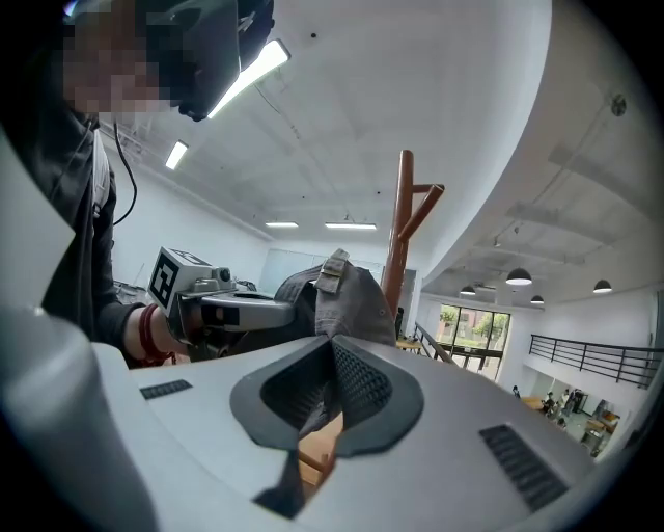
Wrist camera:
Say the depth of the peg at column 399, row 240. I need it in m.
Its depth is about 0.236 meters.
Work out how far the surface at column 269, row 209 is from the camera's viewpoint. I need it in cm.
Roughly 498.9 centimeters.
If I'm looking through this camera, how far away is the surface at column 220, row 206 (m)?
Looks like 3.732 meters.
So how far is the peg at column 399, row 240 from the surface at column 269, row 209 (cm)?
About 556.7 centimeters, straight-line.
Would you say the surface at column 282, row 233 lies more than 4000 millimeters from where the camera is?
Yes
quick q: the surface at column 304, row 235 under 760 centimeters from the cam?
Yes
